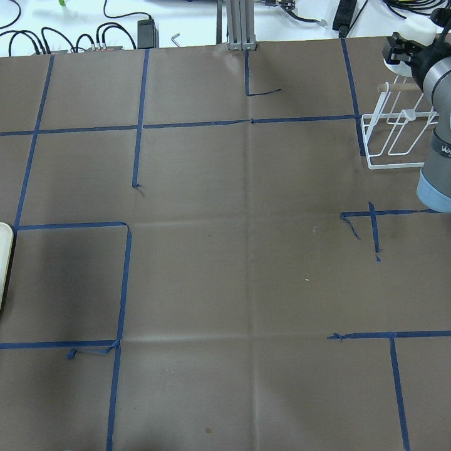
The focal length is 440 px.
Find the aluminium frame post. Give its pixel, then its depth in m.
(240, 14), 0.975 m
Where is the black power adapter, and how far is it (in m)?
(148, 36), 1.193 m
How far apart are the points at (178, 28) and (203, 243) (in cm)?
69.4
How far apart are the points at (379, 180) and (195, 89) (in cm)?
47.0
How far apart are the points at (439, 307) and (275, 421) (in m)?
0.357
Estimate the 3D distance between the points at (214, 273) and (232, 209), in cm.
14.1
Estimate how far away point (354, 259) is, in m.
0.839
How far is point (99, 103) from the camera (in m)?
1.035
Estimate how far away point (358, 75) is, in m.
1.017
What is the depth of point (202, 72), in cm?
104.8
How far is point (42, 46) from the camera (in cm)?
116.5
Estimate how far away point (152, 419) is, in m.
0.741
